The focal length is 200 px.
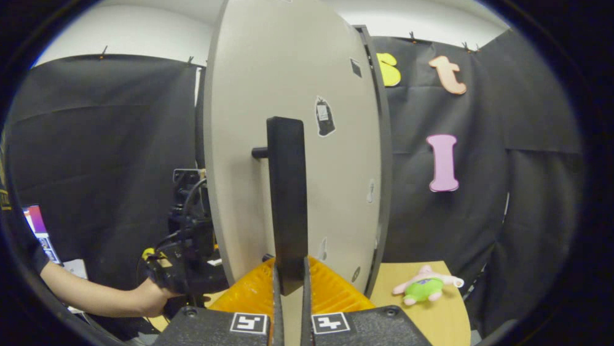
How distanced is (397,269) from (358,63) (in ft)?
2.389

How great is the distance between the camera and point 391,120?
83.4cm

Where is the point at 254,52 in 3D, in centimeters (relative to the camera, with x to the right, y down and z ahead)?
(-4.4, -12.6, 14.4)

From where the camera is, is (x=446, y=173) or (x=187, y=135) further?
(x=187, y=135)

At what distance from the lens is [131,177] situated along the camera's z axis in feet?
2.051

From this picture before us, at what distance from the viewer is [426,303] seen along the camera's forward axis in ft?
1.239

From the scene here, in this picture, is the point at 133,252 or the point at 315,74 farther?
the point at 133,252

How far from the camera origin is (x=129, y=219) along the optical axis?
60.7 centimetres

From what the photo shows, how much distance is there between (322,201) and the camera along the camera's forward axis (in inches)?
8.59

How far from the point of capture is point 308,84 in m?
0.201

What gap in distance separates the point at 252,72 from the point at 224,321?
0.631 feet

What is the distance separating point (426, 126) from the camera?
2.527 ft

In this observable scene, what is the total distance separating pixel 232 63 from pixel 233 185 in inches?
4.35

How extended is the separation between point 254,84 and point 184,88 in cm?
94.9

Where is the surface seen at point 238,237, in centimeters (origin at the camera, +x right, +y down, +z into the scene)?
(-5.0, 5.4, 13.1)

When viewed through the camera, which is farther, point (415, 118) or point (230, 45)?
point (415, 118)

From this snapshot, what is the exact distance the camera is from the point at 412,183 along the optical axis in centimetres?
78.6

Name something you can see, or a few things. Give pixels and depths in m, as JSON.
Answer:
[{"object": "black door handle", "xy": [288, 204], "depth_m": 0.122}]
